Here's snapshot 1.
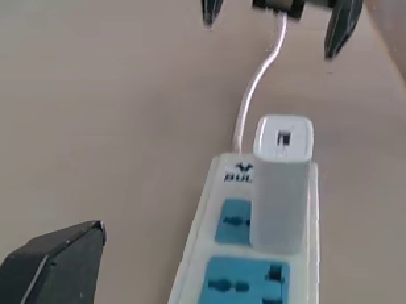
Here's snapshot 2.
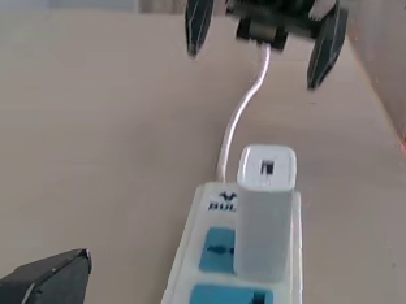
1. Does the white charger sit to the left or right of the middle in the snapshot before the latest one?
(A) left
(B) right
B
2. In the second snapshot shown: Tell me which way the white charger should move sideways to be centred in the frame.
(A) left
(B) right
A
